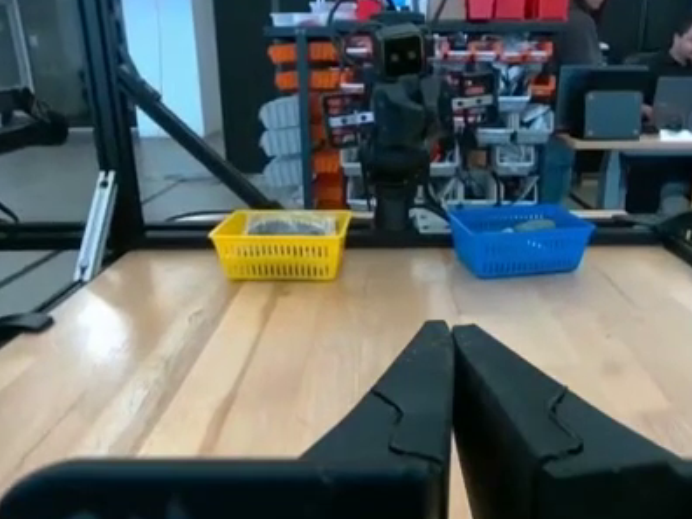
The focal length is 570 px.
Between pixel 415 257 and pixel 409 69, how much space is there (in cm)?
24.6

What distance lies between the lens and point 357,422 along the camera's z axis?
2.68 inches

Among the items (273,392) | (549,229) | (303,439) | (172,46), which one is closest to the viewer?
(303,439)

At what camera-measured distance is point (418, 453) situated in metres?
0.06

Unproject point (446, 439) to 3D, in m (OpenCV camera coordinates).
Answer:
(0.011, 0.020, 0.064)

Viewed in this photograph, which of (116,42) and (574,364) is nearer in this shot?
(574,364)

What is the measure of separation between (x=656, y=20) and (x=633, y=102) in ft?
6.58

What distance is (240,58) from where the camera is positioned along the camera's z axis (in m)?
3.85

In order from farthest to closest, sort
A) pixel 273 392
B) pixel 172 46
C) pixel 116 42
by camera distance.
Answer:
pixel 172 46
pixel 116 42
pixel 273 392

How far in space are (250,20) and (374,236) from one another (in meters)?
3.48

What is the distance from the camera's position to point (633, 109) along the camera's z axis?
6.306 feet

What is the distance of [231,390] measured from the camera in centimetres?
45.7

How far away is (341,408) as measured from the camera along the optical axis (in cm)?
43.0

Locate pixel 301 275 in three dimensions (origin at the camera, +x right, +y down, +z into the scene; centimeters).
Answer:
(-5.0, 1.8, 66.6)

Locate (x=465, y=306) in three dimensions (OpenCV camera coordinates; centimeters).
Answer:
(12.5, 4.9, 59.1)

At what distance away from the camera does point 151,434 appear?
411 mm

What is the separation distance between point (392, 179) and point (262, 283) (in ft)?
0.70

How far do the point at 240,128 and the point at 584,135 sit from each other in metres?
2.46

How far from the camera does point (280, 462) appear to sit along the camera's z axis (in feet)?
0.12

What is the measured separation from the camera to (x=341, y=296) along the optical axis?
0.63 meters

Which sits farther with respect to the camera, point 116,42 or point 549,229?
point 116,42

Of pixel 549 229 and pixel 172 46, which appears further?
pixel 172 46

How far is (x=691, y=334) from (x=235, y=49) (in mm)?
3792
